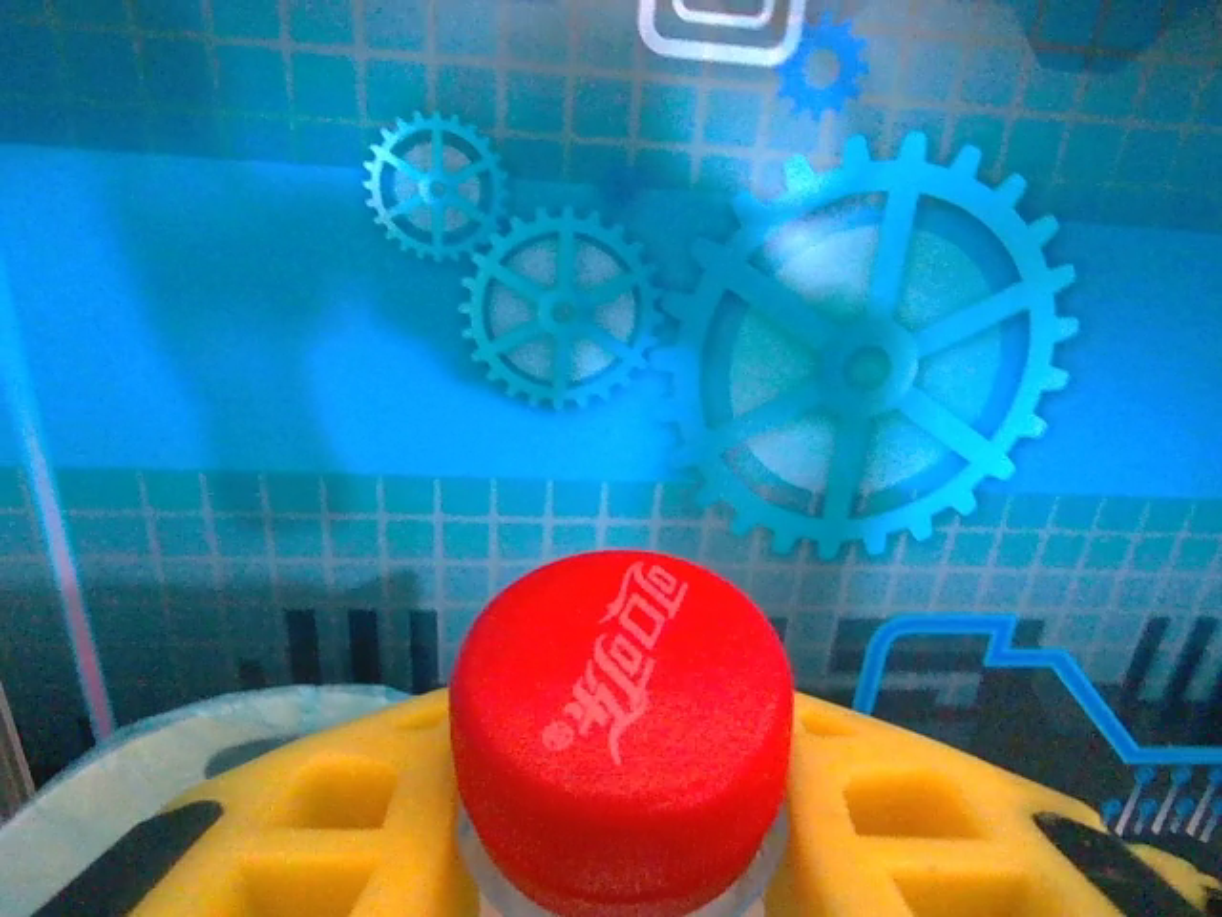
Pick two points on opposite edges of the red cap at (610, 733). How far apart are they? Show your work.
Actual size ≈ 3.2 cm
Edge pixels: (451, 733), (789, 733)
Size in the image = 789 - 451 = 338 px
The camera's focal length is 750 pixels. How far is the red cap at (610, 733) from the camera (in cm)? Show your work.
Distance = focal length · actual size / size in the image = 750 · 3.2 / 338 = 7.1 cm
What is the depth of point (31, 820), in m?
0.350
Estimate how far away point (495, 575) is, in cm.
52.8
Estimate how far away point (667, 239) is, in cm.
44.8
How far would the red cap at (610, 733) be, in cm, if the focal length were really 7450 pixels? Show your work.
Distance = focal length · actual size / size in the image = 7450 · 3.2 / 338 = 70.5 cm
